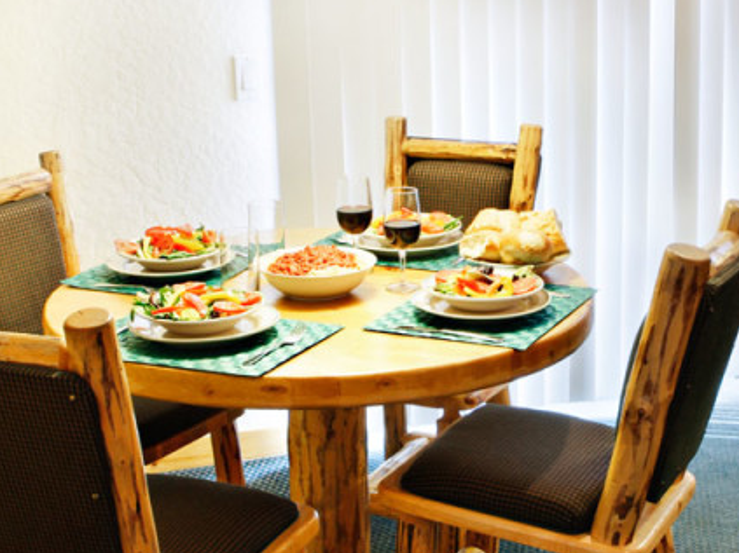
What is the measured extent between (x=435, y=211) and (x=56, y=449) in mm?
1435

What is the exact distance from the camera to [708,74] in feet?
11.4

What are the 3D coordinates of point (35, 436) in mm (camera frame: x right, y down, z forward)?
(-410, 198, 1590)

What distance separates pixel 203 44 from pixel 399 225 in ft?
4.10

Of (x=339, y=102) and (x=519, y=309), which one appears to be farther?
(x=339, y=102)

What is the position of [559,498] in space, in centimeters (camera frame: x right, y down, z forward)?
(30, 35, 194)

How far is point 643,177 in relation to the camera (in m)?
3.50

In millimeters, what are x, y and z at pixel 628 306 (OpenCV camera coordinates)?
(756, 88, 3563)

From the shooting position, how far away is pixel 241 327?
201cm

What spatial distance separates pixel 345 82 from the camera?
129 inches

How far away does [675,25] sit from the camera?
11.3ft

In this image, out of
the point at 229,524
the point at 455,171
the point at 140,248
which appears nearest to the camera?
the point at 229,524

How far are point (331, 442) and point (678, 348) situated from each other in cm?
79

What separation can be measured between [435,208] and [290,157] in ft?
1.67

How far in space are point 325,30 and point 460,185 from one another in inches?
24.2

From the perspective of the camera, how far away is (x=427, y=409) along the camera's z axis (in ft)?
11.4

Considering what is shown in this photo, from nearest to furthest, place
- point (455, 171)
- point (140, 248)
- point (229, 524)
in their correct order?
point (229, 524), point (140, 248), point (455, 171)

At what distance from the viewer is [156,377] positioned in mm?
1910

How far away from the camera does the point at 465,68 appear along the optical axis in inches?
132

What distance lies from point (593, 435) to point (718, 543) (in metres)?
0.85

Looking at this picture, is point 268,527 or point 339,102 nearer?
point 268,527

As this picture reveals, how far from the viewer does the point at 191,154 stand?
3290mm
